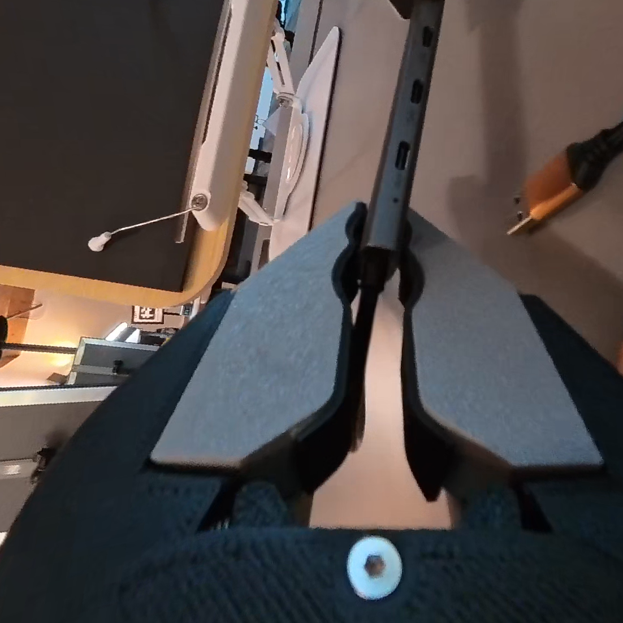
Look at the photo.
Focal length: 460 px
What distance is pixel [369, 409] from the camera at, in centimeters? 23.3 cm
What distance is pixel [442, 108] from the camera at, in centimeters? 19.5 cm
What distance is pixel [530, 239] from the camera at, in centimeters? 13.3 cm
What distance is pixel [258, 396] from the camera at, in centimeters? 7.8 cm
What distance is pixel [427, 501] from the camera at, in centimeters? 17.2 cm
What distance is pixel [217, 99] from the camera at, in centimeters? 31.6 cm
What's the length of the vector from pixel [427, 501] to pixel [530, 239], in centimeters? 10.2 cm
